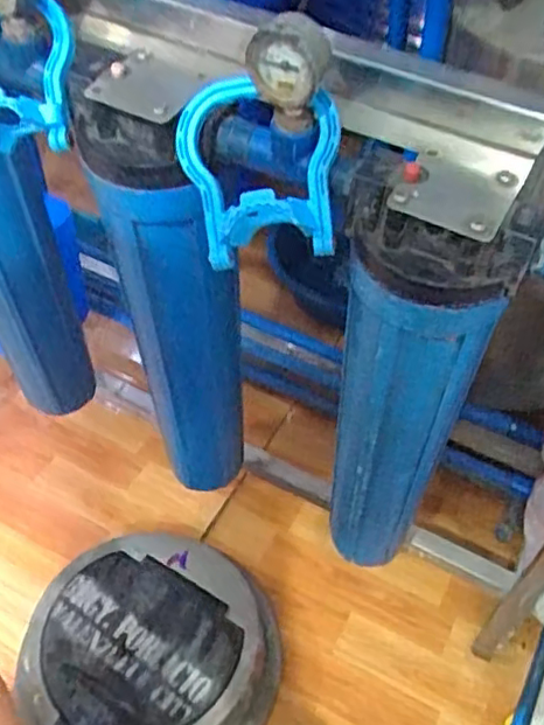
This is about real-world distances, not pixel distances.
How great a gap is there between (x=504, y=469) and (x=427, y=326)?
709 mm

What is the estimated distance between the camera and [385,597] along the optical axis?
1193mm

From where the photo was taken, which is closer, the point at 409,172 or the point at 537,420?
the point at 409,172

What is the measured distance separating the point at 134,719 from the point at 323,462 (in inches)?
23.88

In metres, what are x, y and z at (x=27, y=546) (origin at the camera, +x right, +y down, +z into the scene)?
(-0.430, 0.325, 1.252)

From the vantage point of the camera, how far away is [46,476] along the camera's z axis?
1.35 m

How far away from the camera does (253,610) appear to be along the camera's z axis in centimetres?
106.6

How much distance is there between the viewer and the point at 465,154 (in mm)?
502

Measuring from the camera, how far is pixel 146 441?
1367 millimetres

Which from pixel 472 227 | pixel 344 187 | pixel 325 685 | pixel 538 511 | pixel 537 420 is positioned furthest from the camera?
pixel 537 420

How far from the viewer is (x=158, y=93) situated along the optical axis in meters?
0.56

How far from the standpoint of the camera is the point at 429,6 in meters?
1.24

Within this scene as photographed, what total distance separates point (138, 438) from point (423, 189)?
100.3 centimetres

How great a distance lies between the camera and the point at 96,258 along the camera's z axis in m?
1.43

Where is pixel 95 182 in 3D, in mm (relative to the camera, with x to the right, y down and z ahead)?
(-143, -146, 582)

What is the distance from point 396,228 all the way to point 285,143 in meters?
0.11

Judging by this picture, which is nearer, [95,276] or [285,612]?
[285,612]

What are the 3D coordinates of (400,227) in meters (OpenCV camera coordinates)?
(0.090, -0.094, 0.486)

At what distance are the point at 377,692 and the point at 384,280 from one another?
2.744 ft

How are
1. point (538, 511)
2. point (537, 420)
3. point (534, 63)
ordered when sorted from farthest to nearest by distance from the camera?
point (537, 420)
point (538, 511)
point (534, 63)

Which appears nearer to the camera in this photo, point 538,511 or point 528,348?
point 538,511

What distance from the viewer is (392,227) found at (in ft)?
1.61

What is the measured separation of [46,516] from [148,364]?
2.034 feet
